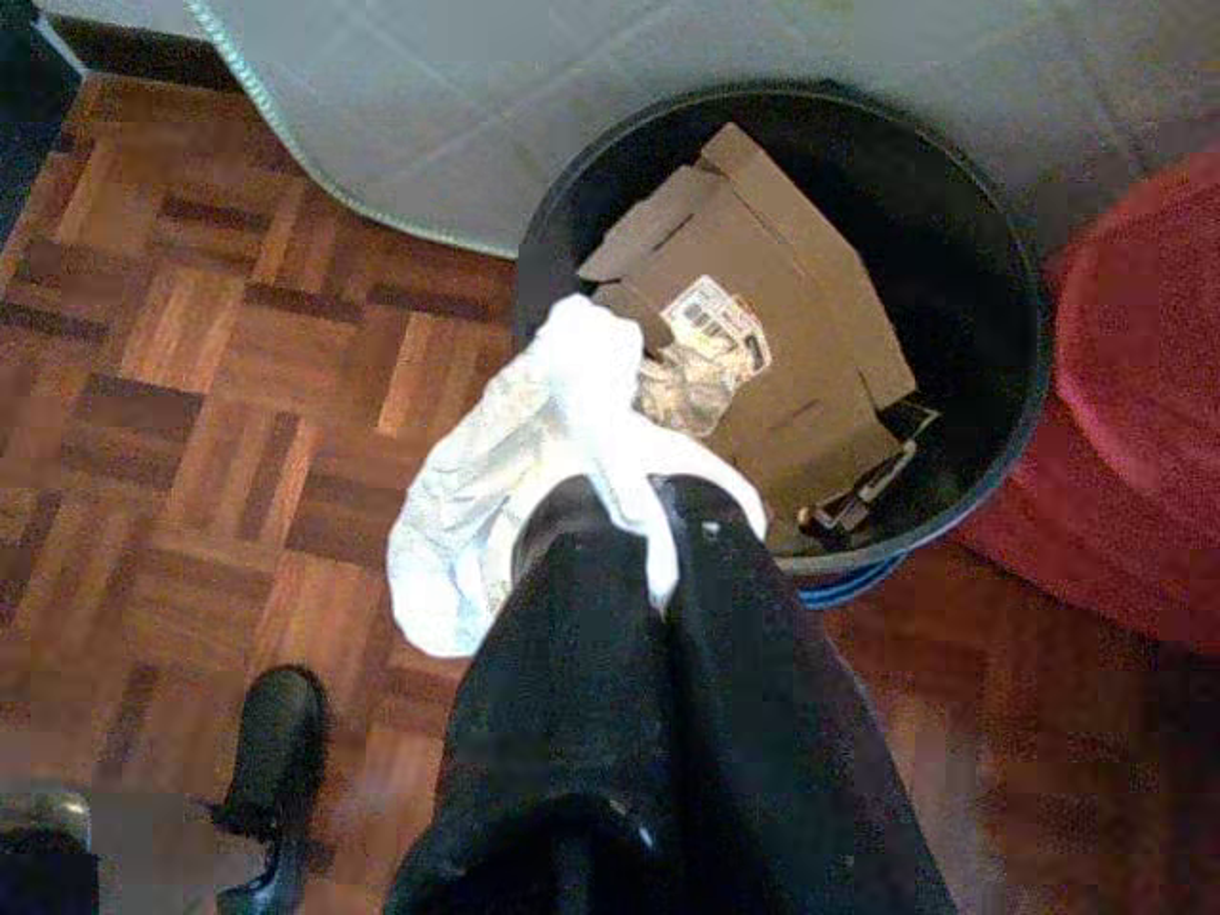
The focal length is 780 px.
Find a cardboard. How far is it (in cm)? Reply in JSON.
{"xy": [727, 220], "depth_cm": 49.6}
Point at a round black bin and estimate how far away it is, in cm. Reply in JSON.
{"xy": [938, 243], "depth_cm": 46.6}
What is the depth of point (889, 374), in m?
0.47
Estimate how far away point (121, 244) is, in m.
0.78
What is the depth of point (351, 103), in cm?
54.9
